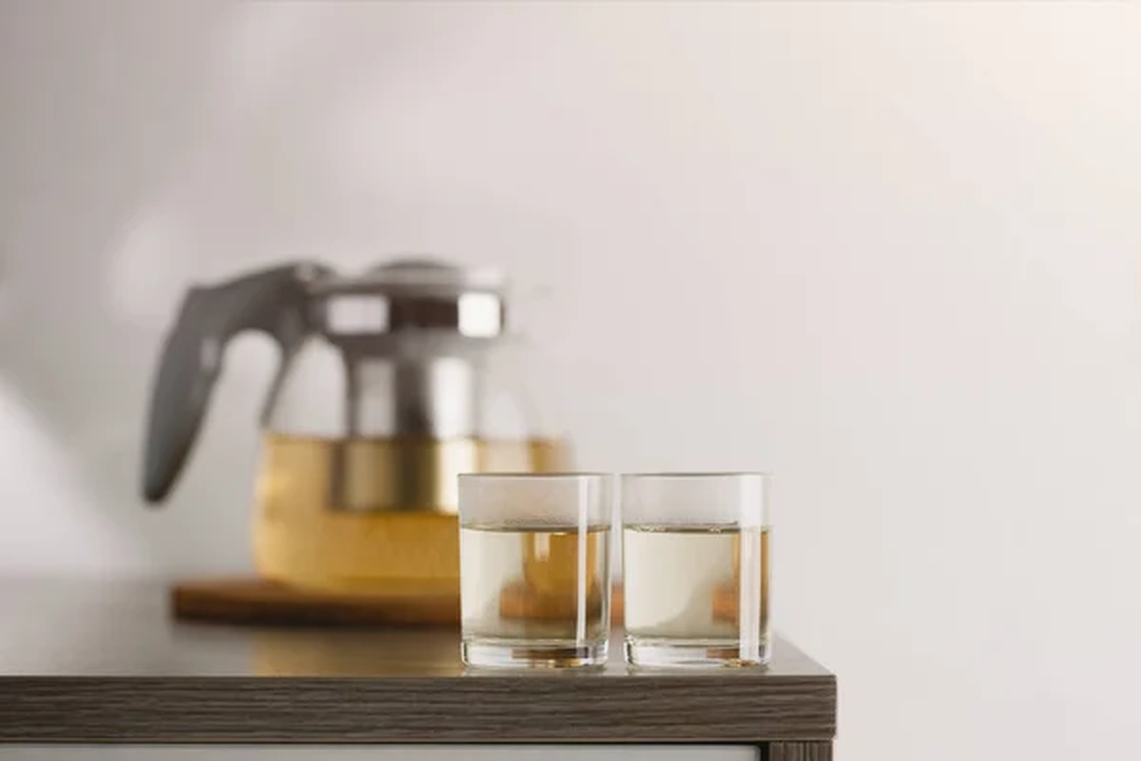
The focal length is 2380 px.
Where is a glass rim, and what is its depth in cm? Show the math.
Pixel: (533, 476)
Edges: (461, 476), (613, 474)
Size in pixels = √((613 − 461)² + (476 − 474)²) = 152 px
Actual size ≈ 5.9 cm
Depth = focal length × actual size ÷ size in pixels = 2380 × 5.9 ÷ 152 = 92.4 cm
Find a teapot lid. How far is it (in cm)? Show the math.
Pixel: (415, 299)
Edges: (312, 292), (504, 299)
Size in pixels = √((504 − 312)² + (299 − 292)²) = 192 px
Actual size ≈ 8.9 cm
Depth = focal length × actual size ÷ size in pixels = 2380 × 8.9 ÷ 192 = 110.3 cm
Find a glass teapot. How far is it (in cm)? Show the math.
Pixel: (360, 415)
Edges: (151, 400), (565, 442)
Size in pixels = √((565 − 151)² + (442 − 400)²) = 416 px
Actual size ≈ 19.2 cm
Depth = focal length × actual size ÷ size in pixels = 2380 × 19.2 ÷ 416 = 109.8 cm
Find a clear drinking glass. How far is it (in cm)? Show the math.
Pixel: (535, 569)
Edges: (533, 666), (537, 474)
Size in pixels = √((537 − 533)² + (666 − 474)²) = 192 px
Actual size ≈ 7.5 cm
Depth = focal length × actual size ÷ size in pixels = 2380 × 7.5 ÷ 192 = 93.0 cm
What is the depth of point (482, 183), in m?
1.240
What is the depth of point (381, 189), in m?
1.240
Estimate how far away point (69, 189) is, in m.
1.244
